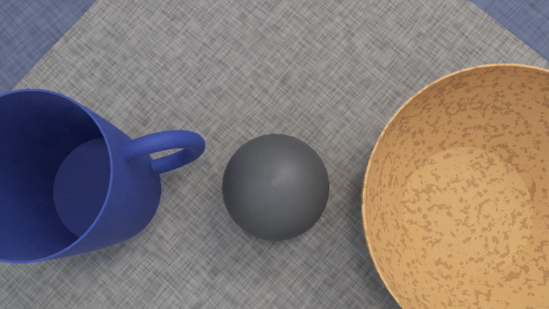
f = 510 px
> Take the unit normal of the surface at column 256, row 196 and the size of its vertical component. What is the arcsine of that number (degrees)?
67
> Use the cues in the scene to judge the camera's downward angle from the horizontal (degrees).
82
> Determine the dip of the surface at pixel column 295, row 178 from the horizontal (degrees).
23
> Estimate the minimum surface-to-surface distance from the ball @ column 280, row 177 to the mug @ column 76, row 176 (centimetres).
1.6
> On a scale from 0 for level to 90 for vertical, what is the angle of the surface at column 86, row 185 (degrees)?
0
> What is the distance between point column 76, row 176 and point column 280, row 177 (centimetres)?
15.4
